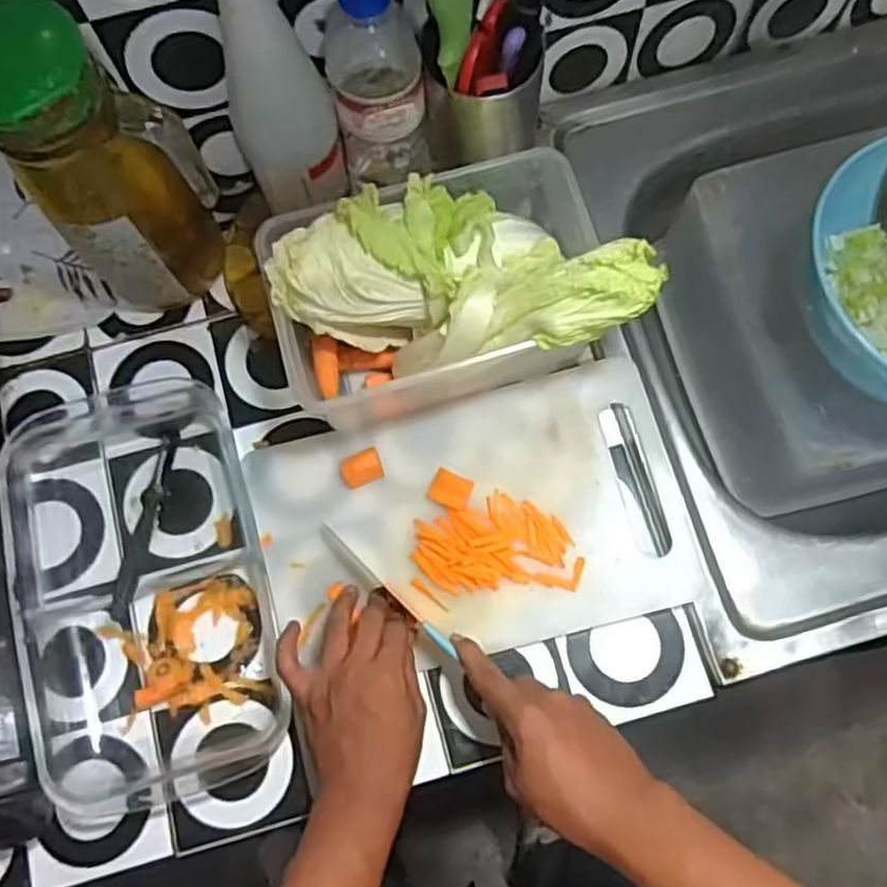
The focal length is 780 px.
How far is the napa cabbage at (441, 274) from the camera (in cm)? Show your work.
Endpoints: (273, 302), (641, 238)
True size ~ 26.5 cm
Apparent size = sqrt((641 - 273)**2 + (302 - 238)**2) = 374 px
Distance from the camera = focal length * true size / apparent size = 780 * 26.5 / 374 = 55.3 cm
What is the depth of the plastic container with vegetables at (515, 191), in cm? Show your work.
Endpoints: (274, 328), (599, 243)
True size ~ 24.6 cm
Apparent size = sqrt((599 - 274)**2 + (328 - 243)**2) = 336 px
Distance from the camera = focal length * true size / apparent size = 780 * 24.6 / 336 = 57.1 cm
